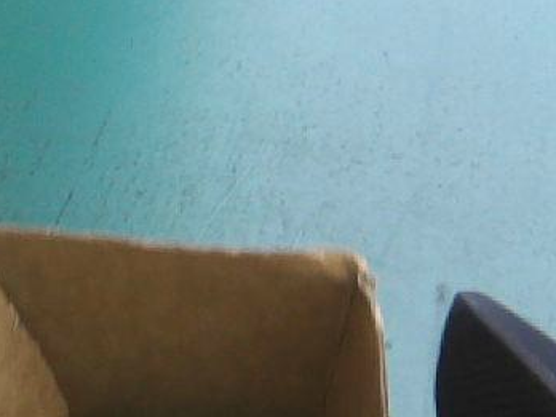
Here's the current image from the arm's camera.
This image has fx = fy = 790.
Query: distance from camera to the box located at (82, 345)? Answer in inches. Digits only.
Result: 10.7
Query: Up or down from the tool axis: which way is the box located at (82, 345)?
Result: down
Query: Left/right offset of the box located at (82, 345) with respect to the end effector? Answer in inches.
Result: left by 1.3
